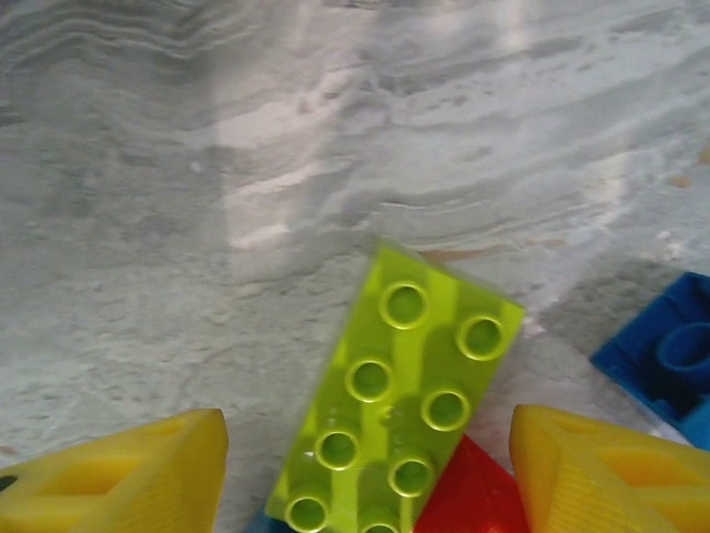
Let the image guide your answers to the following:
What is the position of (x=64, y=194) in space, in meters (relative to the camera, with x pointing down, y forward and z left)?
(-0.017, 0.099, 0.068)

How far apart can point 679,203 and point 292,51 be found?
95 millimetres

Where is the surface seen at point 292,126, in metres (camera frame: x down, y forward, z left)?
(-0.031, 0.096, 0.015)

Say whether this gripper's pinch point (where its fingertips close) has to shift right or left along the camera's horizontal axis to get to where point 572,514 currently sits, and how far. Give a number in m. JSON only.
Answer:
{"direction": "right", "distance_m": 0.032}

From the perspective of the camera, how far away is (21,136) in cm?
9.6

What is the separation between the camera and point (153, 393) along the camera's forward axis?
0.108m

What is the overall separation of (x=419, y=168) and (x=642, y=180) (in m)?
0.052

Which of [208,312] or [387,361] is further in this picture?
[208,312]

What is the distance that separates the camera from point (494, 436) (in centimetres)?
11.1

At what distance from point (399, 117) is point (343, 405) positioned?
0.062m

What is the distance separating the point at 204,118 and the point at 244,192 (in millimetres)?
18

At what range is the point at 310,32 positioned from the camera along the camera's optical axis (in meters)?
0.093

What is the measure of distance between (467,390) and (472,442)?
29mm

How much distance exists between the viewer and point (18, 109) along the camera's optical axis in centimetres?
9.5

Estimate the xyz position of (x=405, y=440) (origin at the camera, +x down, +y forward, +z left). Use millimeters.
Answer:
(34, 85, -9)

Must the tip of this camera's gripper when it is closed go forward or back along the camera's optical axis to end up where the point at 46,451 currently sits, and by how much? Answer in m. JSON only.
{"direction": "forward", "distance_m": 0.018}

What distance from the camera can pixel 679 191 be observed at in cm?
10.0

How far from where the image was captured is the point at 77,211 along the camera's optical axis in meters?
0.099

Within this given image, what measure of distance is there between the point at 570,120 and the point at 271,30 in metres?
0.069

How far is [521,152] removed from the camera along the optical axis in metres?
0.098

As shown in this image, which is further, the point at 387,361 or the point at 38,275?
the point at 38,275

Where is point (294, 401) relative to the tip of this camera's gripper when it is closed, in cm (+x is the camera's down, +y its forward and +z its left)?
(-0.1, 1.6, 1.8)

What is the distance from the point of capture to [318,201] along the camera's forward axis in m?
0.099

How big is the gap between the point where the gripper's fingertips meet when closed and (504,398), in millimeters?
39

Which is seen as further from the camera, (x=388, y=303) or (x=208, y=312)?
(x=208, y=312)
